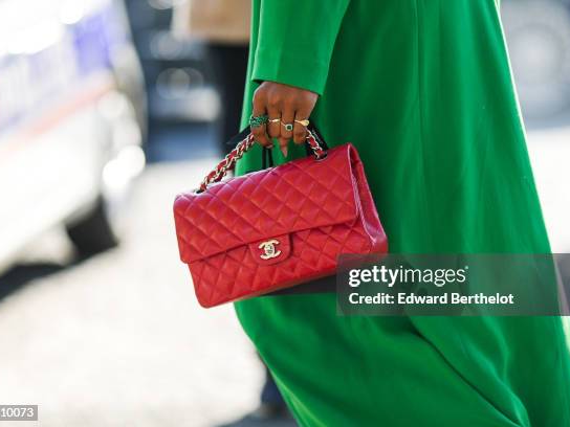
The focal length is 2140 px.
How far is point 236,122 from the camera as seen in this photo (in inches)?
263

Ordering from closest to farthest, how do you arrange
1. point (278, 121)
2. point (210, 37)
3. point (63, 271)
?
point (278, 121) < point (210, 37) < point (63, 271)

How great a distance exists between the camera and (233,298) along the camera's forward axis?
409 centimetres

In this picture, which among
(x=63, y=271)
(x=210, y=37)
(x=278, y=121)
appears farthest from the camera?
(x=63, y=271)

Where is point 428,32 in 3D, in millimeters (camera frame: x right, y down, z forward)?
(276, -349, 4128)

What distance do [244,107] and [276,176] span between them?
43 cm

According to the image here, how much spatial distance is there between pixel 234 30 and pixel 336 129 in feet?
7.64

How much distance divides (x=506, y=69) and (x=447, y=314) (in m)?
0.52

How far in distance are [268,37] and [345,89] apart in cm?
28

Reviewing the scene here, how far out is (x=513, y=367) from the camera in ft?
14.2

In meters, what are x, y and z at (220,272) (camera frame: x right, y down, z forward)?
(-0.12, 0.11, 4.10)

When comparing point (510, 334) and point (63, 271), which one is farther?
point (63, 271)

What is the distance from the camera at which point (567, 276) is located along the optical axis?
765 cm

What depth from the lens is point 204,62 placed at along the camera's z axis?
16917mm

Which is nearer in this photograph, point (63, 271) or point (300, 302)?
point (300, 302)

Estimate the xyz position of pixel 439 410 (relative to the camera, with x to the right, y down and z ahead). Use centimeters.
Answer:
(30, 39, 417)

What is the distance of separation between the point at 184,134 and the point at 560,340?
39.7ft

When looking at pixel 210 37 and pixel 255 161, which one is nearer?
pixel 255 161

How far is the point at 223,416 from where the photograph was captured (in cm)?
650

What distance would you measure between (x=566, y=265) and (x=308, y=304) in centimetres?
399

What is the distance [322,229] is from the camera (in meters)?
3.99

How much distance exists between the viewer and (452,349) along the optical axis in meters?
4.14

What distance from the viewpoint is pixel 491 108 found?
14.0 ft
